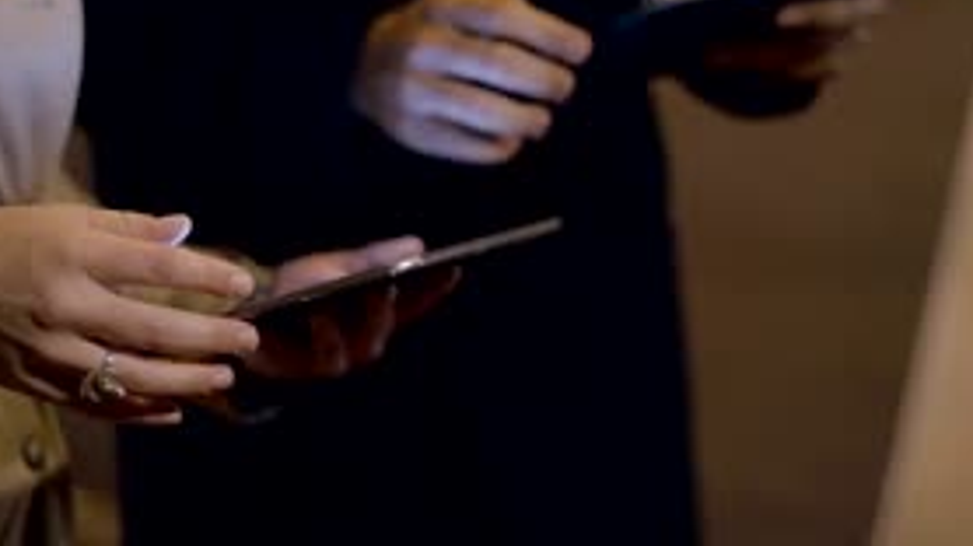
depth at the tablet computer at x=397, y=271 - 1.6 m
